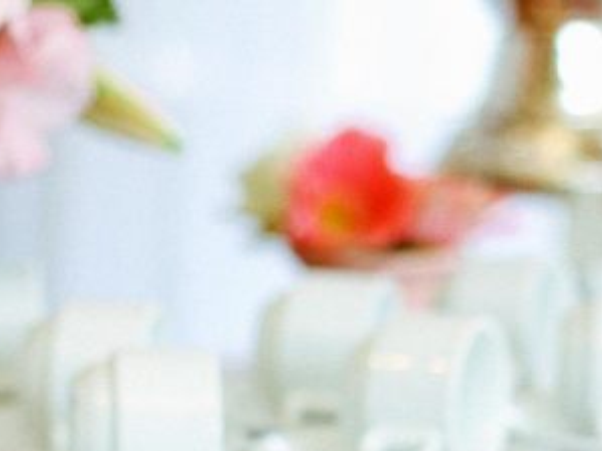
Q: Can you see whether the flower arrangement seen at column 357, row 200 or the spot at column 13, row 17 is farther from the camera?
A: flower arrangement seen at column 357, row 200
Q: Camera-to-spot at column 417, row 401 range in m? Just the number.
A: 1.28
Q: For this image, determine the depth of the spot at column 63, row 87. Report lengths in m. Just the number.
A: 1.40
